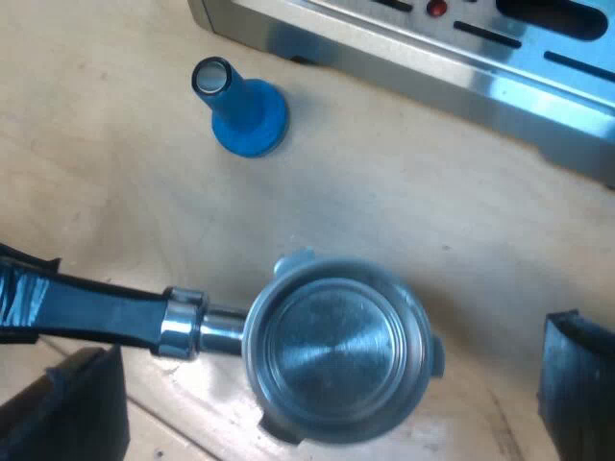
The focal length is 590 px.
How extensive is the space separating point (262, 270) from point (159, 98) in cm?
14.5

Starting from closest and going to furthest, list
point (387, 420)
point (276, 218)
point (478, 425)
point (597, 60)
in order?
point (387, 420) < point (597, 60) < point (478, 425) < point (276, 218)

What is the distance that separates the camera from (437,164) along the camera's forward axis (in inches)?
14.09

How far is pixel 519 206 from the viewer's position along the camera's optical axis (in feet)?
1.12

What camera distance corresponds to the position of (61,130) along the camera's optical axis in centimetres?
42.8

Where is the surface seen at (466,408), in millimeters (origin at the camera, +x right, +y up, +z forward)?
(84, -94, 332)

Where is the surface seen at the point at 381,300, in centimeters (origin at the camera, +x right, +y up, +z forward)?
(2.4, -2.1, 21.3)

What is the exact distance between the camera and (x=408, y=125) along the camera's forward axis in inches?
14.41

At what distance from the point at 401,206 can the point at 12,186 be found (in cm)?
28.1

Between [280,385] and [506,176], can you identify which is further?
[506,176]

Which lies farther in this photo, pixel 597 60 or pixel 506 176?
pixel 506 176

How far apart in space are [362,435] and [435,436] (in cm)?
14.1

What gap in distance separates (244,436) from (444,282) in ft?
0.50

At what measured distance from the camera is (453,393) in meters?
0.34

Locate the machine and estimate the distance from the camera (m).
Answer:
(461,67), 0.307 m

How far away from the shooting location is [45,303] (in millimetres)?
235

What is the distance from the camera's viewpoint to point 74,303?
24.0cm

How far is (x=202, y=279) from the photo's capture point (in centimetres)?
38.2
